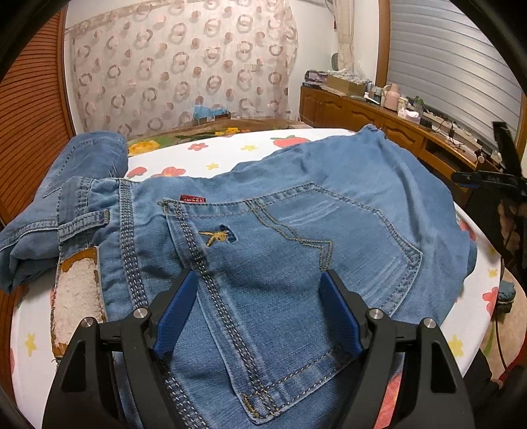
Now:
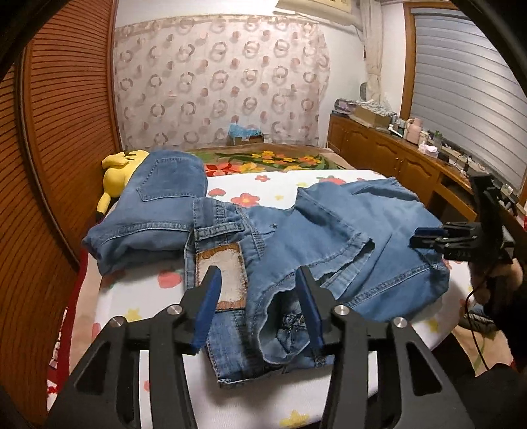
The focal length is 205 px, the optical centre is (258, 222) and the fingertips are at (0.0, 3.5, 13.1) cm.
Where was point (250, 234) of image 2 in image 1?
[116, 229]
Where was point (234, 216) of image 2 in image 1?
[101, 200]
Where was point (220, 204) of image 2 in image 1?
[87, 185]
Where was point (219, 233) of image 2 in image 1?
[76, 231]
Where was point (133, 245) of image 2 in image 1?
[16, 255]
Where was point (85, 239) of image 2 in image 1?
out of view
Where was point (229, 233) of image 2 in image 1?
[89, 231]
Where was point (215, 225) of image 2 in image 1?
[74, 219]
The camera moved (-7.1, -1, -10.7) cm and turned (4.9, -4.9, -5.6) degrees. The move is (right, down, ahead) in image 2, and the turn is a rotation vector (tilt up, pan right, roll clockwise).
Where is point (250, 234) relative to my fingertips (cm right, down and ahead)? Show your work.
In image 1: (116, 229)
Lens distortion: too large to triangulate
Depth ≈ 21.5 cm
Right of the camera = (x - centre x) · depth / focal length = (250 - 258) · 21.5 / 205 = -0.8 cm
Down from the camera = (y - centre y) · depth / focal length = (234 - 222) · 21.5 / 205 = 1.3 cm
Offset = (right, down, depth) - fingertips = (-0.8, 1.3, 21.5) - (0.0, 3.5, 13.1) = (-0.8, -2.2, 8.4) cm
Between the fingers? no
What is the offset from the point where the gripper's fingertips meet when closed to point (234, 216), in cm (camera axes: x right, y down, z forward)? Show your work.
In image 1: (101, 200)
Lens distortion: too large to triangulate
Depth ≈ 22.6 cm
Right of the camera = (x - centre x) · depth / focal length = (234 - 258) · 22.6 / 205 = -2.6 cm
Down from the camera = (y - centre y) · depth / focal length = (216 - 222) · 22.6 / 205 = -0.7 cm
Offset = (right, down, depth) - fingertips = (-2.6, -0.7, 22.6) - (0.0, 3.5, 13.1) = (-2.6, -4.2, 9.5) cm
Between the fingers? no
